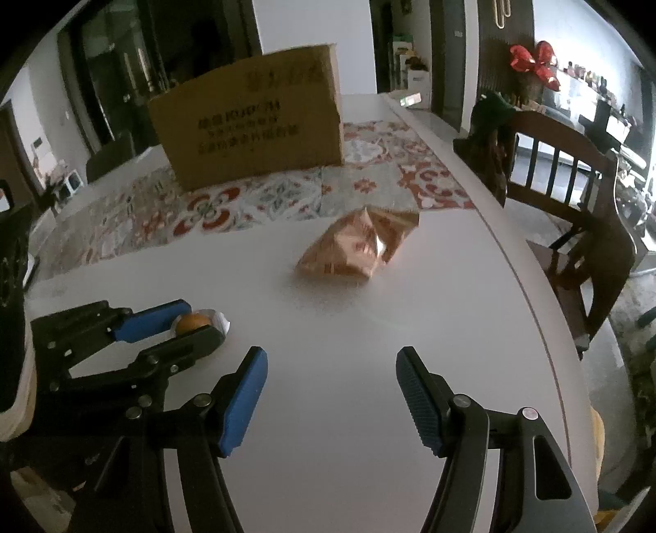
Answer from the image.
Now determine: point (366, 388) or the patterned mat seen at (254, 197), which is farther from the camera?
the patterned mat seen at (254, 197)
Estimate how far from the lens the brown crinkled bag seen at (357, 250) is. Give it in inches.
approximately 5.9 inches
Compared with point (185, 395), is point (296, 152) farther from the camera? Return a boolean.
true
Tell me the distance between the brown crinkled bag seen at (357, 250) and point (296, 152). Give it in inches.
approximately 7.3 inches
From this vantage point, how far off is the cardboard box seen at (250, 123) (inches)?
approximately 9.1 inches
